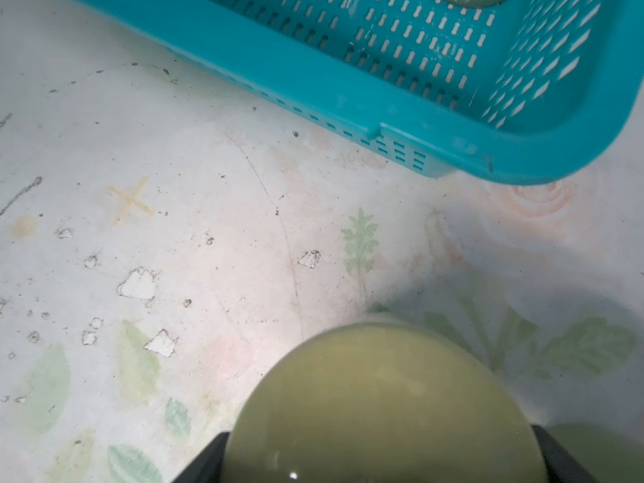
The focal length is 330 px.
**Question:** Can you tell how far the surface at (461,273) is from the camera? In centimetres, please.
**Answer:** 18.3 cm

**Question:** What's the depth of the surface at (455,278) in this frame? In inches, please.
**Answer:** 7.2 in

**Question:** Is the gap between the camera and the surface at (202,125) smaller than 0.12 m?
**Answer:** No

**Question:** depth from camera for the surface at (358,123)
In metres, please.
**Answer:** 0.099 m

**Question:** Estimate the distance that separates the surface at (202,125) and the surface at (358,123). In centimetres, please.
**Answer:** 15.5 cm

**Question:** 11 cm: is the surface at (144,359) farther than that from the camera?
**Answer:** Yes

